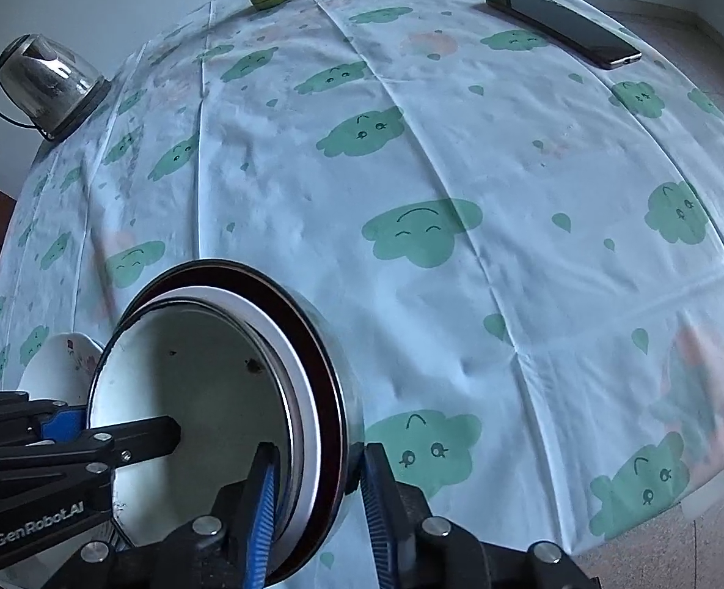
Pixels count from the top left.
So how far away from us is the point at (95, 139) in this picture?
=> 43.2 cm
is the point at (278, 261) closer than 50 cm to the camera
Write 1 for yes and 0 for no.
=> 1
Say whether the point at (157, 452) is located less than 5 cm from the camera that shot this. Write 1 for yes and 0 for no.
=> 0
